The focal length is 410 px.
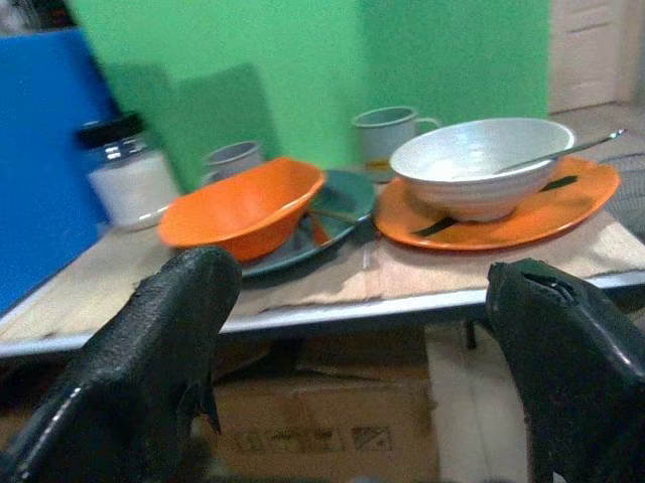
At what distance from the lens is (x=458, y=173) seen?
1.418 ft

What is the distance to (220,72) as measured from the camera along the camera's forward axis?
1.858ft

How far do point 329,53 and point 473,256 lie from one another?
0.347 metres

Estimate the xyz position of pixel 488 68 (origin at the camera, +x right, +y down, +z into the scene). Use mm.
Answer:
(208, -224, 526)

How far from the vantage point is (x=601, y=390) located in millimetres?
61

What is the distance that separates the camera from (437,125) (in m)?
0.504

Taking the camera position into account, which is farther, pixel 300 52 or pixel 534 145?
pixel 300 52

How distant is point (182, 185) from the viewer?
25.81 inches

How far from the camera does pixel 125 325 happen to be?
0.210 ft

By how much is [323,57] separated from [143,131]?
272 mm

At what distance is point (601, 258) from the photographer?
0.992 feet

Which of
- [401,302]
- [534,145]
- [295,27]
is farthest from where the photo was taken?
[295,27]

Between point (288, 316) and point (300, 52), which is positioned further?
point (300, 52)

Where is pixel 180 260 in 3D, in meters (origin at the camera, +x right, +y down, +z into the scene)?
(-0.029, 0.004, 0.083)

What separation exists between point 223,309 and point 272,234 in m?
0.291

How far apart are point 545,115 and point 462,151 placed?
0.205m

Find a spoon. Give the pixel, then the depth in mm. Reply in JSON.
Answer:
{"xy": [559, 153], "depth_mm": 312}

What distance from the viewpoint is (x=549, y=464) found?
7.4 cm
